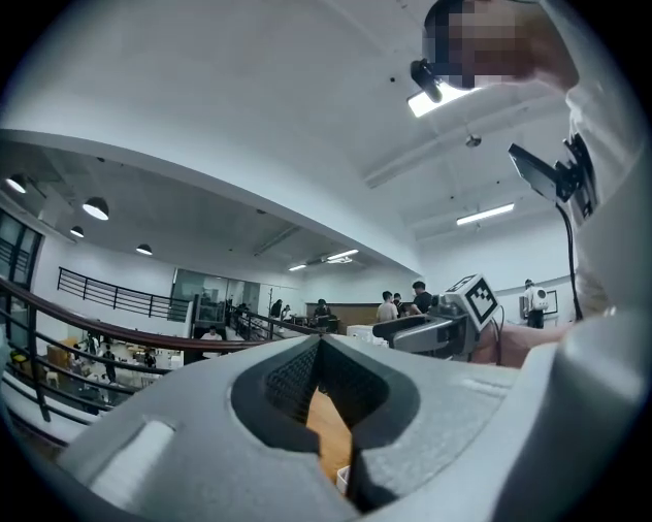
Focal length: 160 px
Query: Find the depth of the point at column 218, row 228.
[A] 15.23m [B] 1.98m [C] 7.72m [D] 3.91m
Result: D
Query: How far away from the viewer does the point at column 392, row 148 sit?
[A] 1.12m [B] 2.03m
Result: B
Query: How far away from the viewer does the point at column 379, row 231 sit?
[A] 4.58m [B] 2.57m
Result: B
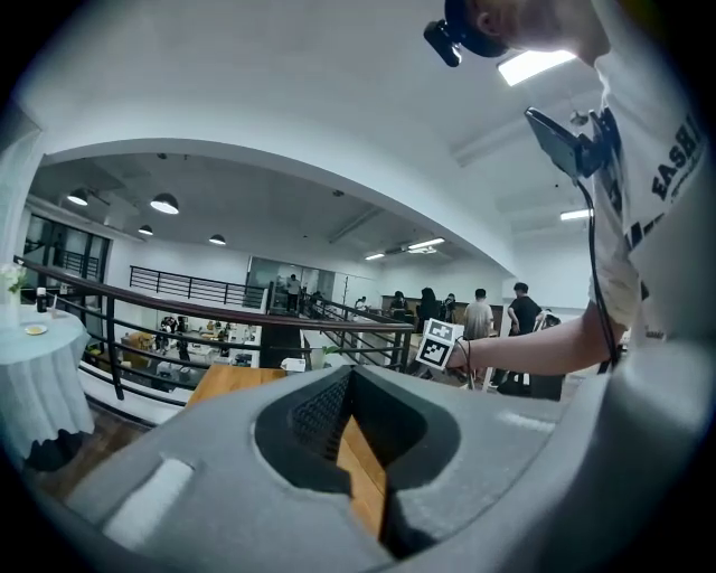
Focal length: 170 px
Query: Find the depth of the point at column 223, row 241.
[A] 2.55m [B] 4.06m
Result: B
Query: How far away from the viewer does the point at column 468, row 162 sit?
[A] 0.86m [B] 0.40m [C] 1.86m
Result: C
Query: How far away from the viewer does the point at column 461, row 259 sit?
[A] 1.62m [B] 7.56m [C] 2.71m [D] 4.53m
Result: D
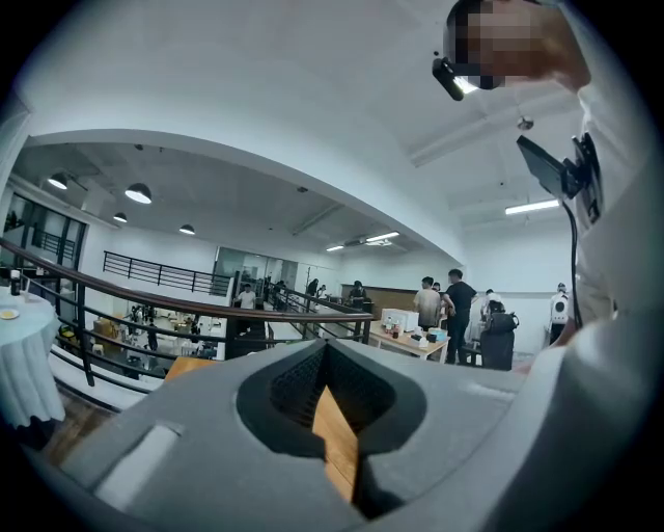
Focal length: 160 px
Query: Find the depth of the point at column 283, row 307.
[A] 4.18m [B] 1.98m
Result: A
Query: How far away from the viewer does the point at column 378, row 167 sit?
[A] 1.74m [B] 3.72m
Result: A
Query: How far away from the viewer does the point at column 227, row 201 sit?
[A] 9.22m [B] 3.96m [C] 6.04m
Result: B
